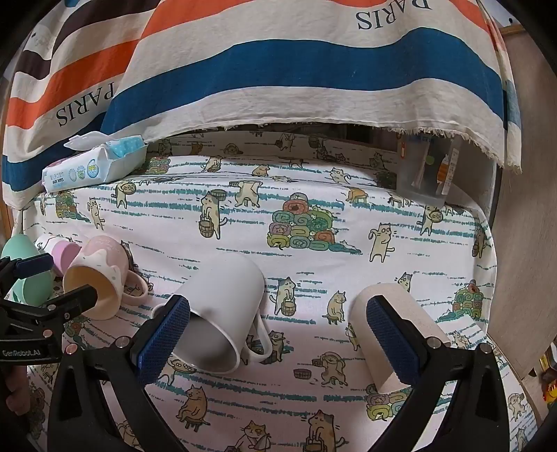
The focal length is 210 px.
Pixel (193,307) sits 14.3cm from the camera.
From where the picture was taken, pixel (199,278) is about 19.0cm away.
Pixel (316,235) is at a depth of 23.5cm.
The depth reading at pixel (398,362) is 6.4cm.
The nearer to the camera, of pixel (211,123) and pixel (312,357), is pixel (312,357).
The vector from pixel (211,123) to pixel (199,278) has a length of 19.0cm.
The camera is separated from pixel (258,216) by 22.8cm.
